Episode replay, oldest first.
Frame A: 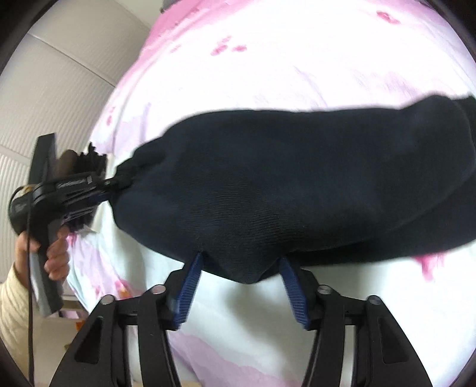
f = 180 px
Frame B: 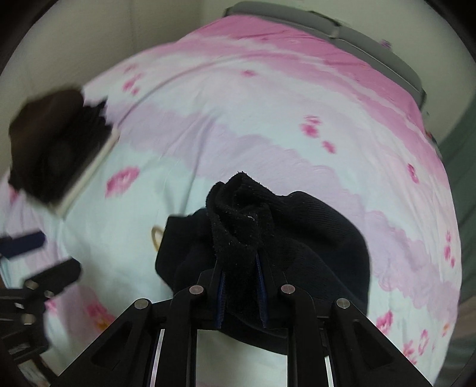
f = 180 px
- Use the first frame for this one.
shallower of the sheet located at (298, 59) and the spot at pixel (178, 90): The sheet located at (298, 59).
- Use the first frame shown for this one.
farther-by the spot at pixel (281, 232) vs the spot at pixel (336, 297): 40 millimeters.
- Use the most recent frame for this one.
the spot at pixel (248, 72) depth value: 450 millimeters.
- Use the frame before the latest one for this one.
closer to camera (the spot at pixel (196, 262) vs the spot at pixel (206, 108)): The spot at pixel (196, 262).
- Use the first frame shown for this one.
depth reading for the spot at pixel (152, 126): 310 millimeters.
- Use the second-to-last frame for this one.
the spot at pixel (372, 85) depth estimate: 139 millimeters.
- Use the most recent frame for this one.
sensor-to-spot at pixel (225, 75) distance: 418 millimeters.
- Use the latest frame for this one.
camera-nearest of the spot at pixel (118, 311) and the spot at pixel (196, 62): The spot at pixel (118, 311).
